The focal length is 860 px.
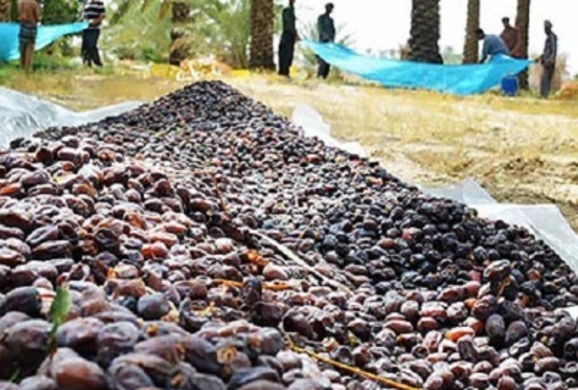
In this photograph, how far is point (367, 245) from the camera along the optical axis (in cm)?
295

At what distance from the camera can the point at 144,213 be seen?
95.1 inches

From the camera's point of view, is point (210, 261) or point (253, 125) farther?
point (253, 125)

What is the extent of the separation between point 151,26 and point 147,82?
14393mm

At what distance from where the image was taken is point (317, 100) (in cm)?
855

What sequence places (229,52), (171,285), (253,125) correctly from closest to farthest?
(171,285) → (253,125) → (229,52)

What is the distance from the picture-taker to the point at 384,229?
3069 millimetres

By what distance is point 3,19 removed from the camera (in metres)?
12.7

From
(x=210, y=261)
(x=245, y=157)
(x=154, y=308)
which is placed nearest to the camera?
(x=154, y=308)

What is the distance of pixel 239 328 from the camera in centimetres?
145

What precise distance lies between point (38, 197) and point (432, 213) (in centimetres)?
144

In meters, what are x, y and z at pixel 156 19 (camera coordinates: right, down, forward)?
(-3.64, -4.80, 23.49)

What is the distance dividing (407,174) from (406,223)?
1.65 metres

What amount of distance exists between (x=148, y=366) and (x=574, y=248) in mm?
2167

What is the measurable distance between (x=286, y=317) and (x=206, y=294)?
222mm

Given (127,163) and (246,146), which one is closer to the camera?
(127,163)

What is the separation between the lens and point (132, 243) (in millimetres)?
2075

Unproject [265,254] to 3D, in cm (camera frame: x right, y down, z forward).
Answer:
(-7, 18, 263)

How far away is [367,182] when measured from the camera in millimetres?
3873

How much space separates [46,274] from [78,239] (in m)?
0.25

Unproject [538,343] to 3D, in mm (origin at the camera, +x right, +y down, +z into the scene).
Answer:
(625, 371, 2147)

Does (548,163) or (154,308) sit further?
(548,163)

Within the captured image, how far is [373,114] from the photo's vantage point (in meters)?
7.35
